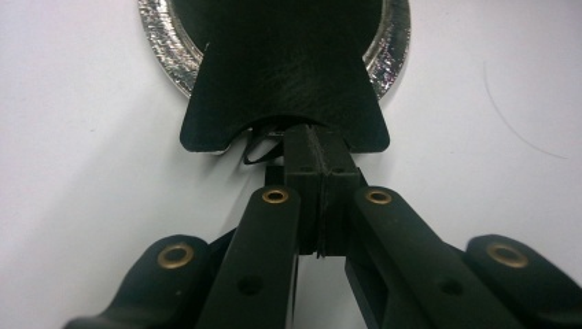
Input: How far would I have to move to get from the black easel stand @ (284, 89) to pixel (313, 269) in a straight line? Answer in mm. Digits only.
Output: 61
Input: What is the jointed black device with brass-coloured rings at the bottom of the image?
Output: A two-jawed gripper
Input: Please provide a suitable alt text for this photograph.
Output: A black gripper reaches toward a black panel with a flared end and a shiny silver rim behind it on a white surface.
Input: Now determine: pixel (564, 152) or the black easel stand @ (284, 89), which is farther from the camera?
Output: pixel (564, 152)
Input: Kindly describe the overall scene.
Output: A black two-jawed gripper extends from the bottom of the view over a plain white surface. Just beyond its closed tips is a flat black piece with a flared end and a curved notch, lying in front of a rounded item with a textured silver rim. A thin, dark, curved strand is also visible on the white surface to the right.
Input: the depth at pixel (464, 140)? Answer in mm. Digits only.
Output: 123
